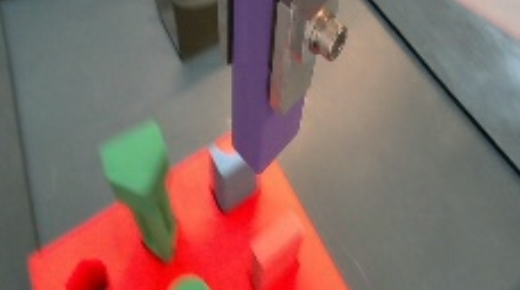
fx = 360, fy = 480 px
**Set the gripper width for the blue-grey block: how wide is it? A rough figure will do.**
37 mm

